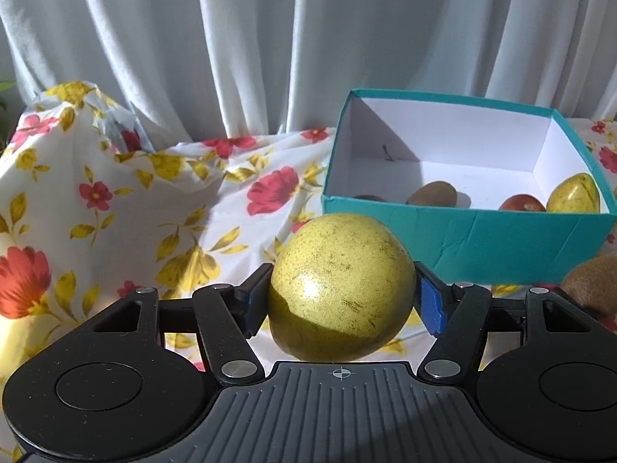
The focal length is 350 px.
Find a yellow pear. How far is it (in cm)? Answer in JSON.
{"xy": [343, 281], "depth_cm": 10.7}
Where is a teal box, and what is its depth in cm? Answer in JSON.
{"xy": [397, 141], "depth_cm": 46.6}
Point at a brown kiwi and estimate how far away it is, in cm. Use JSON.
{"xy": [602, 283], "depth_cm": 16.7}
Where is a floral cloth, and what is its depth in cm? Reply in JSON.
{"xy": [81, 216], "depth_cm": 30.6}
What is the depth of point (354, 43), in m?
0.460
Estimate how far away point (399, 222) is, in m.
0.276
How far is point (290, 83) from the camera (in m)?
0.471
